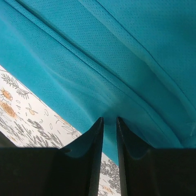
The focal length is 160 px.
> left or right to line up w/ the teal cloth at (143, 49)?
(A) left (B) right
(B)
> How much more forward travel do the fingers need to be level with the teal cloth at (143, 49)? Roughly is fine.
1 cm.
